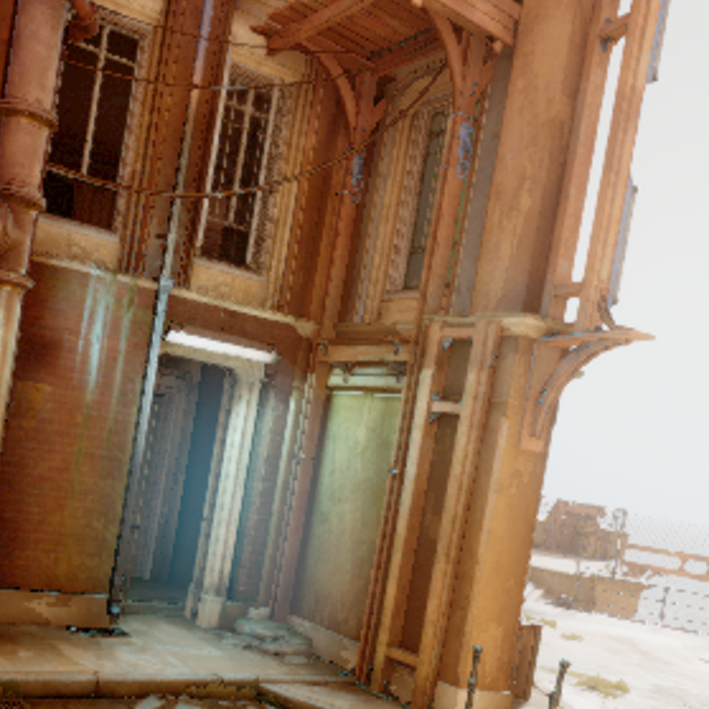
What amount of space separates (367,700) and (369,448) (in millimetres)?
3244

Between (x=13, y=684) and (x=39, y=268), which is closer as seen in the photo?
(x=13, y=684)

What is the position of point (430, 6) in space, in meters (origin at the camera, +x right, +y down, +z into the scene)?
(0.72, -3.85, 10.21)

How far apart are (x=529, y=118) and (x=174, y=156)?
4.25 meters

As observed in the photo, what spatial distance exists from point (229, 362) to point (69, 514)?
318 cm

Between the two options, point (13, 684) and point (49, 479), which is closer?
point (13, 684)

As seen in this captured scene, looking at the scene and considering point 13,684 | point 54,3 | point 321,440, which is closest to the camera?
point 13,684

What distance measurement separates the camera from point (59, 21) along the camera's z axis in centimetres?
903

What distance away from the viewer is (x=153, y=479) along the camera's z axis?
1312 centimetres

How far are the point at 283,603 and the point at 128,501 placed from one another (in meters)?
2.78

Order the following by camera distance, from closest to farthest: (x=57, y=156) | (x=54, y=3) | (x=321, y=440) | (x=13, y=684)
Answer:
(x=13, y=684), (x=54, y=3), (x=321, y=440), (x=57, y=156)

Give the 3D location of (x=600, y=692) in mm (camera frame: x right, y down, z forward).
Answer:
(3620, 5171, 12753)

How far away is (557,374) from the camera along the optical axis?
9.37 meters

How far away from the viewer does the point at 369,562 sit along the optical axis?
1050 cm

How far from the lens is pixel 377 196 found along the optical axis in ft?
39.9

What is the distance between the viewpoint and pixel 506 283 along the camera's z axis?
9999mm

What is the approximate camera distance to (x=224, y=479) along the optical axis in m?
11.4

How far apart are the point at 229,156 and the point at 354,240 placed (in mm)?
5254

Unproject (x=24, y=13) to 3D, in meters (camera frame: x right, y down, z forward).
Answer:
(-3.63, -3.67, 8.84)

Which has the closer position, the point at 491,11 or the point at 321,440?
the point at 491,11

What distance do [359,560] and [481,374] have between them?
296cm

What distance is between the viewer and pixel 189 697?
834 cm

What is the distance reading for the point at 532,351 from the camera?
379 inches
